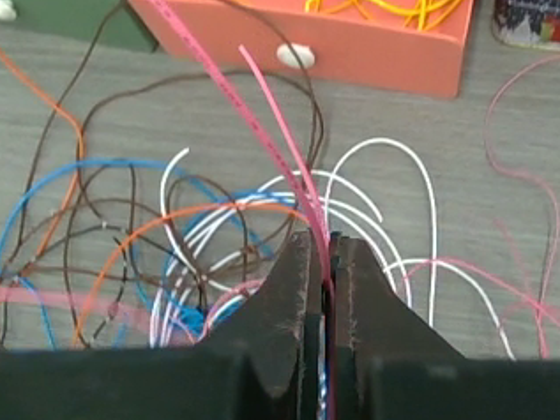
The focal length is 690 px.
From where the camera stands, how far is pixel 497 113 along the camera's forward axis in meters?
0.386

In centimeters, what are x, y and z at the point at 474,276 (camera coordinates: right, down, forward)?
(10.4, 3.5, 36.2)

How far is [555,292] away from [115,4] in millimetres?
287

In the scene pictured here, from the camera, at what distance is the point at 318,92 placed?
0.412 m

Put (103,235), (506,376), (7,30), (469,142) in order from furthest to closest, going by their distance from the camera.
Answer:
1. (7,30)
2. (103,235)
3. (469,142)
4. (506,376)

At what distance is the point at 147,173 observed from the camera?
16.44 inches

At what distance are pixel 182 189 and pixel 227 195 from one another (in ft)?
0.095

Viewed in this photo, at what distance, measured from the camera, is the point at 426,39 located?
338mm

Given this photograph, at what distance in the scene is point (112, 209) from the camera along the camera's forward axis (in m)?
0.414

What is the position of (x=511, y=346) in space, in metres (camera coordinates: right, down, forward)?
(0.118, 0.070, 0.347)

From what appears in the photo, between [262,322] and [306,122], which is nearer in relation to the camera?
[262,322]

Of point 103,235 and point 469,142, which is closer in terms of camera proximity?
point 469,142

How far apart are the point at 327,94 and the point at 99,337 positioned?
188 mm

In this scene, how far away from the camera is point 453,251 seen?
1.207ft

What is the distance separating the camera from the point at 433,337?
91 mm

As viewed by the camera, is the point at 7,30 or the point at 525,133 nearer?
the point at 525,133

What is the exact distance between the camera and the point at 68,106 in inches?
17.44

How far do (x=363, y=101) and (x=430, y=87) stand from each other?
41 mm

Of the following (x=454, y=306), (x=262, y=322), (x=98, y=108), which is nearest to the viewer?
(x=262, y=322)

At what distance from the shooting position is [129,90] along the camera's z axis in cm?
43.8

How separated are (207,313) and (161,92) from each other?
0.476ft

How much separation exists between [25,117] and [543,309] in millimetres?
329

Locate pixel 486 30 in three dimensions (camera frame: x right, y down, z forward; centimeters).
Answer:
(12.5, -10.8, 40.2)
